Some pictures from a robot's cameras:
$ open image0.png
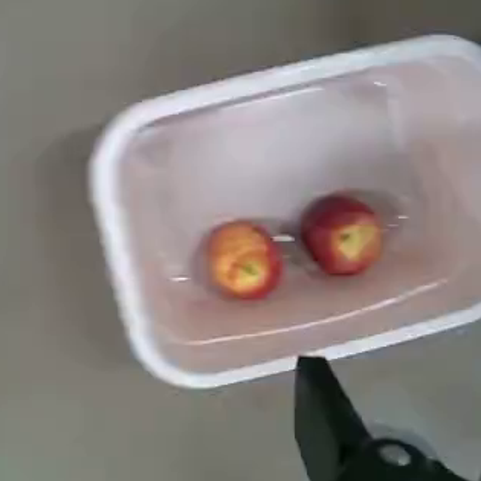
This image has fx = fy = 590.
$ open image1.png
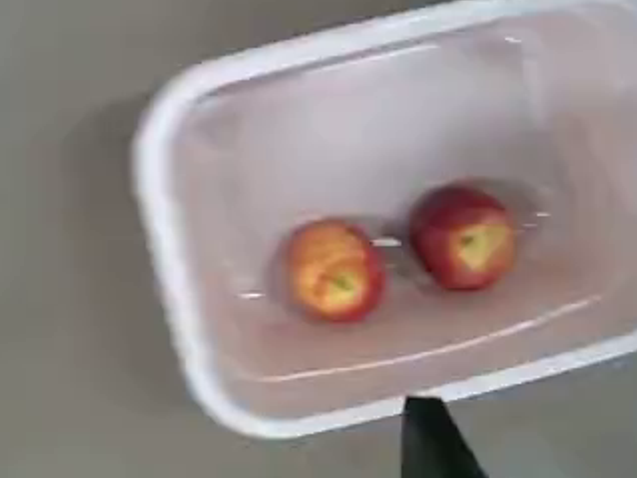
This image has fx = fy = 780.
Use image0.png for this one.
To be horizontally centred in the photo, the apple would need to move left.
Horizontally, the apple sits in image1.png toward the right.
